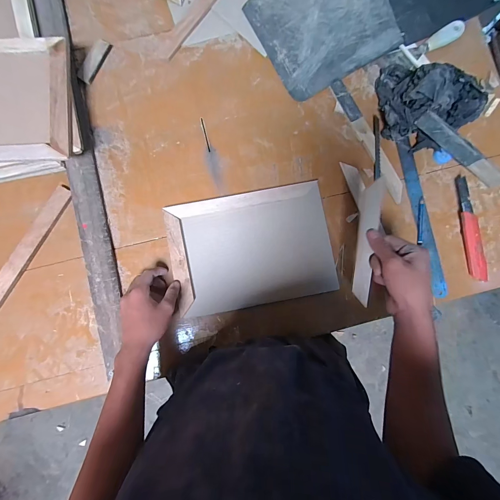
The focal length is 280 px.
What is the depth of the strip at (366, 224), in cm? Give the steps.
Opposite edges: (381, 176), (362, 305)
Real size ≈ 19.8 cm
Apparent size = sqrt((381 - 362)^2 + (305 - 176)^2) = 130 px
Depth = focal length * real size / apparent size = 280 * 19.8 / 130 = 42.6 cm
